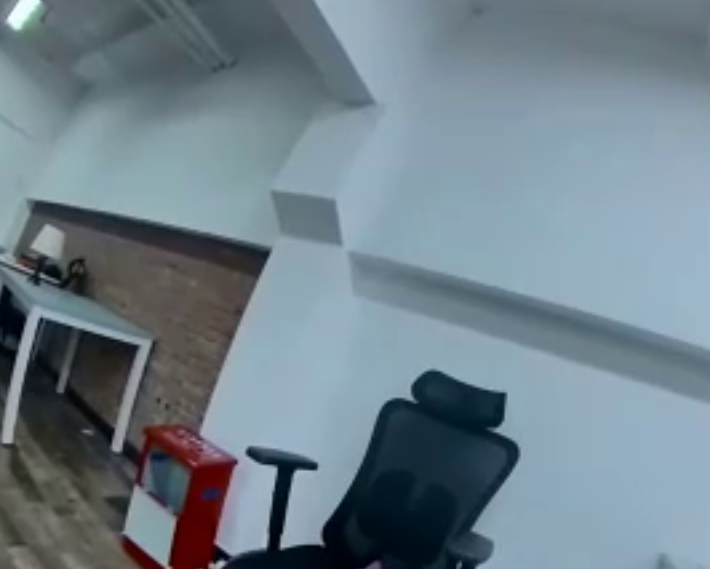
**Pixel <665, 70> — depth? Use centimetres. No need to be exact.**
roughly 150 cm

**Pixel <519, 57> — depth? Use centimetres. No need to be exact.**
roughly 193 cm

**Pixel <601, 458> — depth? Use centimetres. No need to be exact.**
roughly 114 cm

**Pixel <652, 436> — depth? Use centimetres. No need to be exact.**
roughly 107 cm

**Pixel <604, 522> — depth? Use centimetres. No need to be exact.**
roughly 104 cm

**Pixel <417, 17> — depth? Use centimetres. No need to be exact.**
roughly 195 cm

